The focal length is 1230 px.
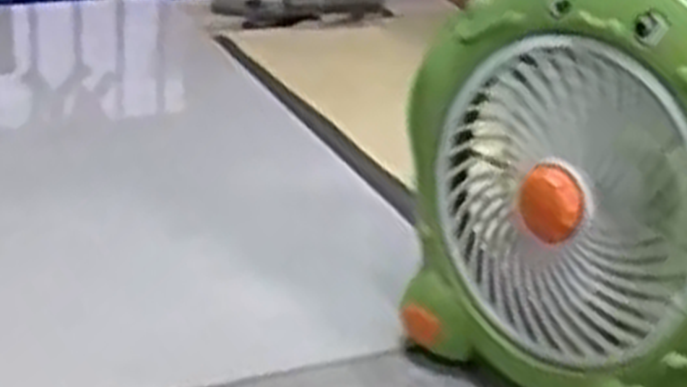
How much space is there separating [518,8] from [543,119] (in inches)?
2.45

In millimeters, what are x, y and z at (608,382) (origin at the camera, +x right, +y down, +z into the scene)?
(135, 96, 639)

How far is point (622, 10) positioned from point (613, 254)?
12.4 cm

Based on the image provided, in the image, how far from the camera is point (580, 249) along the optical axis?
62.7 centimetres

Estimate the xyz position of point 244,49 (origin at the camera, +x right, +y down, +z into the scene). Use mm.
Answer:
(-103, -149, 1267)

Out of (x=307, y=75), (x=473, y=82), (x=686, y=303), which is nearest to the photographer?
(x=686, y=303)

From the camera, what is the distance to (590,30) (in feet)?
1.98

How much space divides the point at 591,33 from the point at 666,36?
37mm

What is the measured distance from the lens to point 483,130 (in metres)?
0.72

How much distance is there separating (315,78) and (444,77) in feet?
2.08

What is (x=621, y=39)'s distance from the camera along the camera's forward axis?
0.60 metres

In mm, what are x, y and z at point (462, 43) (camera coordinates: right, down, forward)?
(64, -82, 664)

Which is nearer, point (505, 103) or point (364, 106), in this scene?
point (505, 103)

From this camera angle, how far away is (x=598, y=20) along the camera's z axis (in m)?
0.60

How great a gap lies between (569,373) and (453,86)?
164mm

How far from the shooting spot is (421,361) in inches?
28.21

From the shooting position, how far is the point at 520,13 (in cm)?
64.1

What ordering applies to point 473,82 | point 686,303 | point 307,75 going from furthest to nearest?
point 307,75 > point 473,82 > point 686,303

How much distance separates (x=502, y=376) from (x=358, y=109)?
65.3cm

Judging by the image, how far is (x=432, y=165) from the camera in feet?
2.26

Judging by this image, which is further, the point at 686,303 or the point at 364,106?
the point at 364,106

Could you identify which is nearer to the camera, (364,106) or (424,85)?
(424,85)

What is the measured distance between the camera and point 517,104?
715 millimetres
